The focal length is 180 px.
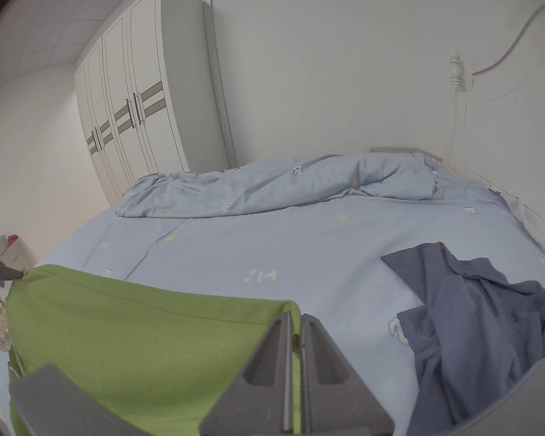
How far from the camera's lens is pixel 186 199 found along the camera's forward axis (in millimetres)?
598

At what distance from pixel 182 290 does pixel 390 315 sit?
318 mm

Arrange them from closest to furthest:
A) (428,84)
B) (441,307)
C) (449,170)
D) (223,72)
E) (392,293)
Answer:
(441,307) → (392,293) → (449,170) → (428,84) → (223,72)

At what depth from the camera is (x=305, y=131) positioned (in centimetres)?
126.8

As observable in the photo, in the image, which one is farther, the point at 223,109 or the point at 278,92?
the point at 223,109

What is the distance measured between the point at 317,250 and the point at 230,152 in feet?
4.80

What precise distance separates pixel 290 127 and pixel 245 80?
20.83 inches

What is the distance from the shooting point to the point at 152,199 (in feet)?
2.26

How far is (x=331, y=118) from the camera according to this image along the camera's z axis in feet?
3.79

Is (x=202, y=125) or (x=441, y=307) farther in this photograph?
(x=202, y=125)

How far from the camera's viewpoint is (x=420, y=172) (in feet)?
1.33

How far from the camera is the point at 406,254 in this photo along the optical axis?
0.800 ft

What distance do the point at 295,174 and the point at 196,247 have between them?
0.33 meters

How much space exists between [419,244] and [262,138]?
1.39 metres

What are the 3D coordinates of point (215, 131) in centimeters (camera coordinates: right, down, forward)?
(-47.8, -70.9, 137.7)

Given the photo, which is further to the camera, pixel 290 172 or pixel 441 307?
pixel 290 172

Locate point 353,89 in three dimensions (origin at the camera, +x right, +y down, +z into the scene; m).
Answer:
(0.539, -0.907, 1.006)

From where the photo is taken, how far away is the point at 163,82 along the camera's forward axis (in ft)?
2.89

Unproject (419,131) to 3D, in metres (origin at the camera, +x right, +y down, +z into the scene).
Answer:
(1.056, -0.650, 0.970)

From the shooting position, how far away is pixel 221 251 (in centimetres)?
35.4

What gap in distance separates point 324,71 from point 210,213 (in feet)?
4.08

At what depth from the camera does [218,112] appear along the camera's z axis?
1381 mm

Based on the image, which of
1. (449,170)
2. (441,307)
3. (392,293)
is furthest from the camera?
(449,170)
